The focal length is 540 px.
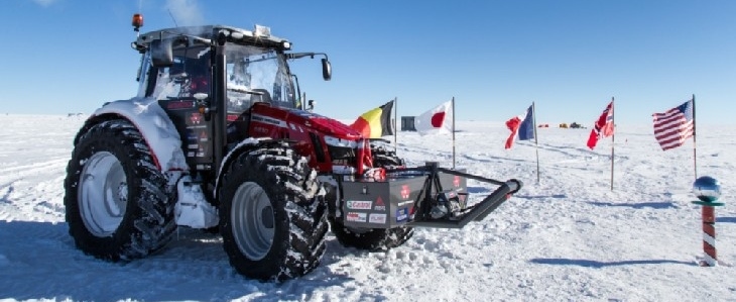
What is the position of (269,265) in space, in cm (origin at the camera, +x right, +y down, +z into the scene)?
(-85, 99, 470)

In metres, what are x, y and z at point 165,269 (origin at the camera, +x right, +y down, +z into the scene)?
(-1.97, 1.15, 5.30)

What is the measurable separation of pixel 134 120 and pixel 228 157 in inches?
56.0

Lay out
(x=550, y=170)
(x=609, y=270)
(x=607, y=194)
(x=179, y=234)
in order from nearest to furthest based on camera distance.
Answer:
(x=609, y=270) < (x=179, y=234) < (x=607, y=194) < (x=550, y=170)

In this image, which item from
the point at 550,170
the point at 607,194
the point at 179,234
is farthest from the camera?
the point at 550,170

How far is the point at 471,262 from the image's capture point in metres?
5.63

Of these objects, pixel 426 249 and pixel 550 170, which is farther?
pixel 550 170

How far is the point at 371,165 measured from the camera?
557 centimetres

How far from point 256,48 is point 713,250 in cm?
533

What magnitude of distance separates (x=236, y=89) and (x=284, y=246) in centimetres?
208

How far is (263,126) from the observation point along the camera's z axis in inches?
226

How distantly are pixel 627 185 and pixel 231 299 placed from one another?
11.1 m

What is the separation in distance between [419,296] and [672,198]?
26.6 ft

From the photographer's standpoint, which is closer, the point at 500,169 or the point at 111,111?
the point at 111,111

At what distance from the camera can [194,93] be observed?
5793 millimetres

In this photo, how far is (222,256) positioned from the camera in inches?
231

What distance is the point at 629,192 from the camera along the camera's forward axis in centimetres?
1150

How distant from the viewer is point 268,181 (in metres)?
4.63

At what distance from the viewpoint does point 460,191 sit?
552 centimetres

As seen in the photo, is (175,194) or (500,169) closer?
(175,194)

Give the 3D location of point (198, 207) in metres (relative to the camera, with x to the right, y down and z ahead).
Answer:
(-1.68, 0.56, 5.36)

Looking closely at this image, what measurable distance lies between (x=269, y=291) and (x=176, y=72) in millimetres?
2825

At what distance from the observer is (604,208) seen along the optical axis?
9.44m
